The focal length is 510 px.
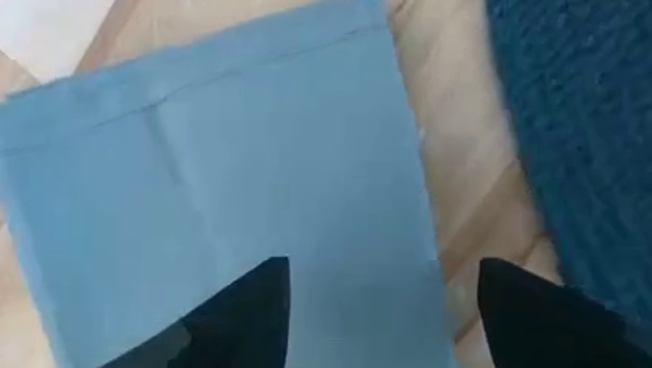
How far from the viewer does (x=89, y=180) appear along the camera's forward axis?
16.0 centimetres

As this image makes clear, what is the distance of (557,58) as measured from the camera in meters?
0.117

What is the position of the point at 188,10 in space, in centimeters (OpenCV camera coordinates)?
(-4.1, -5.2, 15.5)

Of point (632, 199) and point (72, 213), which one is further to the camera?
point (72, 213)

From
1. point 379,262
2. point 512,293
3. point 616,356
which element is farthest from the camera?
point 379,262

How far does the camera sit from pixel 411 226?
0.131 metres

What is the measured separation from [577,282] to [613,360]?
0.059m

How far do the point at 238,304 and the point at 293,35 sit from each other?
0.086 meters

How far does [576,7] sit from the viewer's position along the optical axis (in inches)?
4.57

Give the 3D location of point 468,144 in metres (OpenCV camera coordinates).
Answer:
(0.036, -0.010, 0.128)

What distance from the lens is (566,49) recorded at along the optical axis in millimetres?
117

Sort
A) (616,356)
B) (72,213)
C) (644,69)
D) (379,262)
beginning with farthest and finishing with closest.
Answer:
(72,213), (379,262), (644,69), (616,356)

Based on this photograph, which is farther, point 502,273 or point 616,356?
point 502,273

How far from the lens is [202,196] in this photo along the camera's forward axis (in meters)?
0.147

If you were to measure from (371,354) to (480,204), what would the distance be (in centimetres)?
4.9

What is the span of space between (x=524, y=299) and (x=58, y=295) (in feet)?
0.475

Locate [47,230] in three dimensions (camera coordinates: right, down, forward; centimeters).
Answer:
(-8.9, 1.5, 16.5)

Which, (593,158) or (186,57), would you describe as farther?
(186,57)

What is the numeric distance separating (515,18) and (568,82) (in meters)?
0.020

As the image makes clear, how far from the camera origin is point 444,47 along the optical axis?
5.12 inches

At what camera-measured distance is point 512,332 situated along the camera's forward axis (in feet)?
0.288

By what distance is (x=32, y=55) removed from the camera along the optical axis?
174mm

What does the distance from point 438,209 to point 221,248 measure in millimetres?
62
